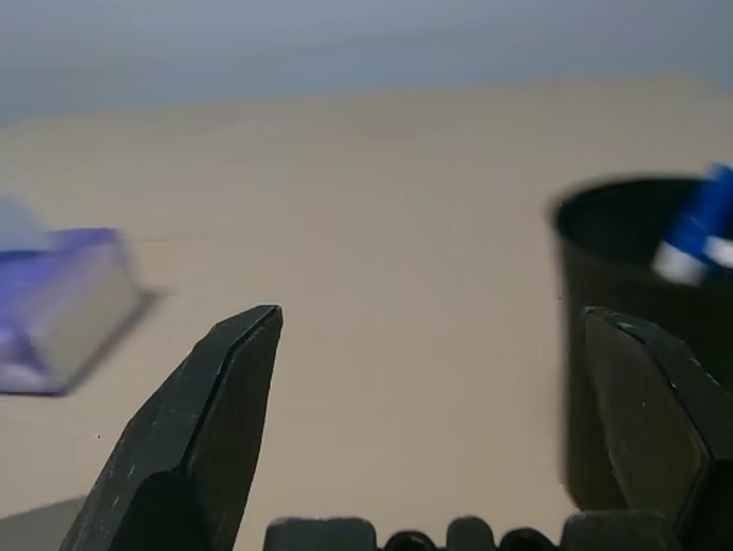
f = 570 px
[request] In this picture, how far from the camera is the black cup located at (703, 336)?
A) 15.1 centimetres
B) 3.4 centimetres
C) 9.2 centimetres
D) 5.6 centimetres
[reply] A) 15.1 centimetres
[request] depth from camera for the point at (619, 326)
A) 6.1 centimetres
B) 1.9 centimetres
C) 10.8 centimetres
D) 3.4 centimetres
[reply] C) 10.8 centimetres
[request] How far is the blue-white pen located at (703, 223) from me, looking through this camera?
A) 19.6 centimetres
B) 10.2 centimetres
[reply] A) 19.6 centimetres
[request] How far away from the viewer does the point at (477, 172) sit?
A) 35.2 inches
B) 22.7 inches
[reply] B) 22.7 inches
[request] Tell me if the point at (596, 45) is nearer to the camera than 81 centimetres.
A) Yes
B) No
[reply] B) No
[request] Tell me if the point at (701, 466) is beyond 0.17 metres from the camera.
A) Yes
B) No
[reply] B) No
